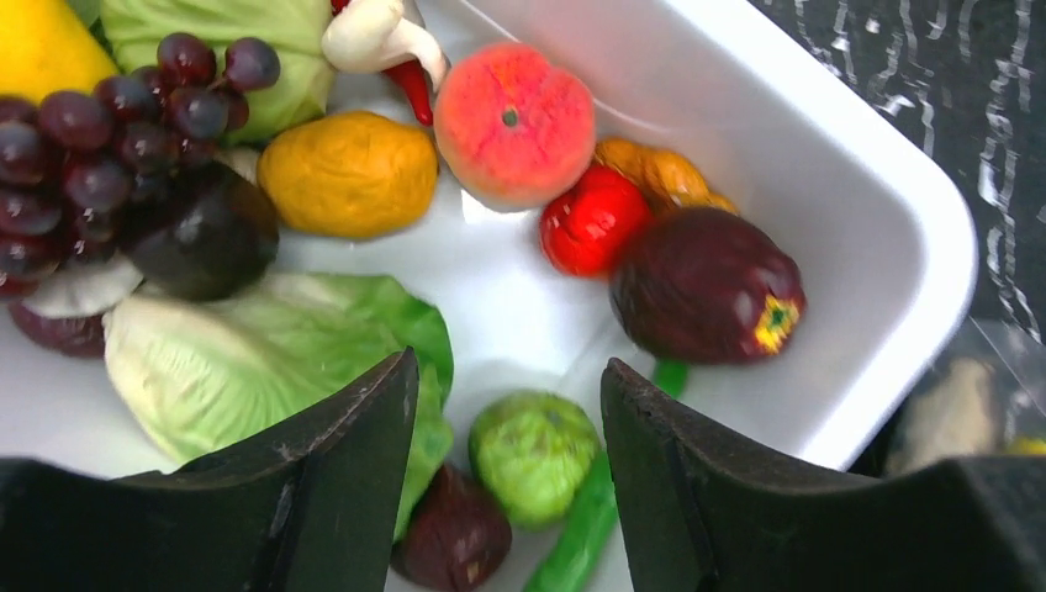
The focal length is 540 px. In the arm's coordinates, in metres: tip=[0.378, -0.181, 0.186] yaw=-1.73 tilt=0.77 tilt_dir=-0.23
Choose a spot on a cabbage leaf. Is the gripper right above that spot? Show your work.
Cabbage leaf: pixel (247, 358)
Where the gripper would land: (496, 303)
Offset right in the image ≈ -0.112 m
Offset up in the image ≈ -0.015 m
Image right, in the arm's axes = (cos(yaw), sin(yaw)) = (cos(-1.73), sin(-1.73)) = (-0.159, -0.987)
Image up, in the arm's axes = (-sin(yaw), cos(yaw)) = (0.987, -0.159)
Move = offset right · image right + offset up · image up = -0.112 · (-0.159, -0.987) + (-0.015) · (0.987, -0.159) = (0.003, 0.113) m
Target = tip + move = (0.378, -0.181) + (0.003, 0.113) = (0.381, -0.068) m
Distance to move = √(0.003² + 0.113²) = 0.113 m
Lined up (within 0.02 m)? 0.113 ≥ 0.02, so no
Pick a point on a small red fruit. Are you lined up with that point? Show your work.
Small red fruit: pixel (593, 221)
Where the gripper would land: (496, 303)
Offset right in the image ≈ 0.047 m
Offset up in the image ≈ 0.045 m
Image right, in the arm's axes = (cos(yaw), sin(yaw)) = (cos(-1.73), sin(-1.73)) = (-0.159, -0.987)
Image up, in the arm's axes = (-sin(yaw), cos(yaw)) = (0.987, -0.159)
Move = offset right · image right + offset up · image up = 0.047 · (-0.159, -0.987) + 0.045 · (0.987, -0.159) = (0.037, -0.054) m
Target = tip + move = (0.378, -0.181) + (0.037, -0.054) = (0.415, -0.235) m
Distance to move = √(0.037² + (-0.054)²) = 0.065 m
Lined up (within 0.02 m)? 0.065 ≥ 0.02, so no
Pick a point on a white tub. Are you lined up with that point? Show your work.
White tub: pixel (864, 210)
Where the gripper would land: (496, 303)
Offset right in the image ≈ 0.130 m
Offset up in the image ≈ 0.046 m
Image right, in the arm's axes = (cos(yaw), sin(yaw)) = (cos(-1.73), sin(-1.73)) = (-0.159, -0.987)
Image up, in the arm's axes = (-sin(yaw), cos(yaw)) = (0.987, -0.159)
Move = offset right · image right + offset up · image up = 0.130 · (-0.159, -0.987) + 0.046 · (0.987, -0.159) = (0.025, -0.136) m
Target = tip + move = (0.378, -0.181) + (0.025, -0.136) = (0.403, -0.317) m
Distance to move = √(0.025² + (-0.136)²) = 0.138 m
Lined up (within 0.02 m)? 0.138 ≥ 0.02, so no
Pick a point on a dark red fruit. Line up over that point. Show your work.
Dark red fruit: pixel (704, 284)
Where the gripper would land: (496, 303)
Offset right in the image ≈ 0.080 m
Offset up in the image ≈ 0.019 m
Image right, in the arm's axes = (cos(yaw), sin(yaw)) = (cos(-1.73), sin(-1.73)) = (-0.159, -0.987)
Image up, in the arm's axes = (-sin(yaw), cos(yaw)) = (0.987, -0.159)
Move = offset right · image right + offset up · image up = 0.080 · (-0.159, -0.987) + 0.019 · (0.987, -0.159) = (0.006, -0.082) m
Target = tip + move = (0.378, -0.181) + (0.006, -0.082) = (0.384, -0.263) m
Distance to move = √(0.006² + (-0.082)²) = 0.082 m
Already lined up (within 0.02 m)? 0.082 ≥ 0.02, so no
